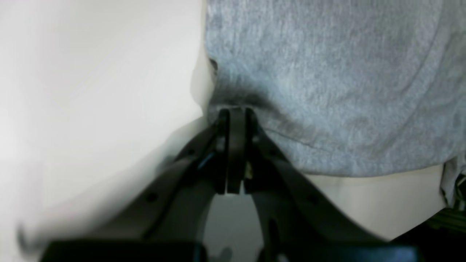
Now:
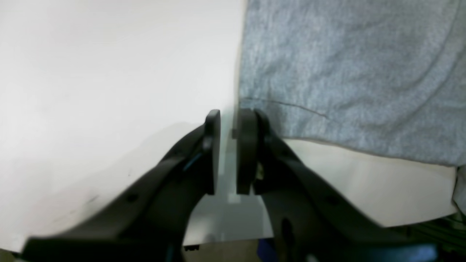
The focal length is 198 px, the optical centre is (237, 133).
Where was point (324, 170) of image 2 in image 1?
hidden
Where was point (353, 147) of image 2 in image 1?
[347, 175]
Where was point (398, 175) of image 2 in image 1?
[389, 188]
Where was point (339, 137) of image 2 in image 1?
[330, 166]
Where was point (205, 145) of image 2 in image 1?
on the gripper
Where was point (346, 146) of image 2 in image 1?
[337, 173]
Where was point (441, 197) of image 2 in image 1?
[429, 198]
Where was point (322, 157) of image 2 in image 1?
hidden
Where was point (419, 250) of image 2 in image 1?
on the gripper
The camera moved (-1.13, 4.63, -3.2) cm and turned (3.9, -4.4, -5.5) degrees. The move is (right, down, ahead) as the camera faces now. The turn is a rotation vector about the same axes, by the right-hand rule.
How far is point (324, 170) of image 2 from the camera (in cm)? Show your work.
Same point in image 1: hidden, so can't triangulate
Depth by eye ≈ 20.3 cm
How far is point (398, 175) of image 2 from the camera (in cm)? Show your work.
Same point in image 1: (389, 188)
Lens distortion: small
Without the rotation = (389, 188) rotated by (-3.9, 4.4, 5.5) degrees = (412, 224)
Parallax in y = 224 - 175 = 49 px
Pixels from centre = 224 - 133 = 91 px
Depth = (focal length * move down - pixels from centre * move ahead) / parallax = (198 * 4.63 - 91 * (-3.2)) / 49 = (916.74 - (-291.2)) / 49 = 1207.94 / 49 = 24.7 cm
